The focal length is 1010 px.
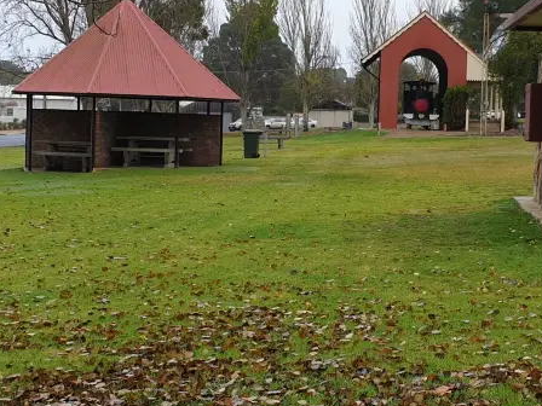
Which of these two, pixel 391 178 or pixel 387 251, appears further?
pixel 391 178

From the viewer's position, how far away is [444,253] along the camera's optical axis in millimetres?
12675

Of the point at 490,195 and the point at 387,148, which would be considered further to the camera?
the point at 387,148

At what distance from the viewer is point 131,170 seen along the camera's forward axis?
28.4 m

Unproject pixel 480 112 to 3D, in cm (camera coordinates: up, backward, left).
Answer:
(433, -4810, -1008)

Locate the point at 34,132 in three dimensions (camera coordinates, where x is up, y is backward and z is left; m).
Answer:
(2.06, -29.98, 6.83)

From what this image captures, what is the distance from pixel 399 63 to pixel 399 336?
145ft

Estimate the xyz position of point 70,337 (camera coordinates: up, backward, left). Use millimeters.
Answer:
(-1197, -9195, 1771)

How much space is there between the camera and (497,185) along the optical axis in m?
20.9

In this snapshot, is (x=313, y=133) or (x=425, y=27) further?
(x=313, y=133)

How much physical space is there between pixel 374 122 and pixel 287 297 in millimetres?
60517

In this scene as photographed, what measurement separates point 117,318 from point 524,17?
7.19 meters

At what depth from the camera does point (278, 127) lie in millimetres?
70882

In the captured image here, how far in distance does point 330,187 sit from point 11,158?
21.4 metres

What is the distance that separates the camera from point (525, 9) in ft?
42.8

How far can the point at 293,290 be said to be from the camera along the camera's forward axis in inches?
425

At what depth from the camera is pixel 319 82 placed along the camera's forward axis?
70178 millimetres

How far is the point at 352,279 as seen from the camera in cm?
1126

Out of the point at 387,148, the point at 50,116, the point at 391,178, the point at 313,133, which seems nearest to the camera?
the point at 391,178

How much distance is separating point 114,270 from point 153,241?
2.50m

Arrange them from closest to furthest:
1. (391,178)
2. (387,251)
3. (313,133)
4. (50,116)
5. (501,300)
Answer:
(501,300) → (387,251) → (391,178) → (50,116) → (313,133)

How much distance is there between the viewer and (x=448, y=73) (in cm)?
5161

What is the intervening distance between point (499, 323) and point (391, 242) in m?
5.08
